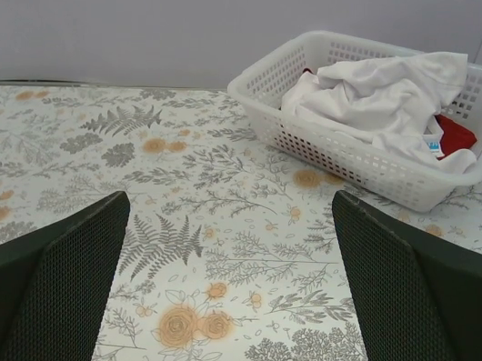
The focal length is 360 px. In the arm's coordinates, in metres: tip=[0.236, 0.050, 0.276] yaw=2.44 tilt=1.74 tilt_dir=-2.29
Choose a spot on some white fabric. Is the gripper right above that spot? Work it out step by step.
White fabric: at (379, 101)
Spot straight below the gripper: below the image
Offset right in the image ~ 0.193 m
Offset up in the image ~ 0.334 m
Image right, in the arm's axes = (cos(yaw), sin(yaw)) = (cos(2.44), sin(2.44)) = (-0.764, 0.645)
Image up, in the arm's axes = (-sin(yaw), cos(yaw)) = (-0.645, -0.764)
Move = offset right * image right + offset up * image up = 0.193 * (-0.764, 0.645) + 0.334 * (-0.645, -0.764) = (-0.363, -0.131) m
New position = tip + move = (0.236, 0.050) + (-0.363, -0.131) = (-0.127, -0.081) m
Length of the move = sqrt((-0.363)**2 + (-0.131)**2) = 0.386 m
Lined up (within 0.02 m)? 0.386 >= 0.02, so no
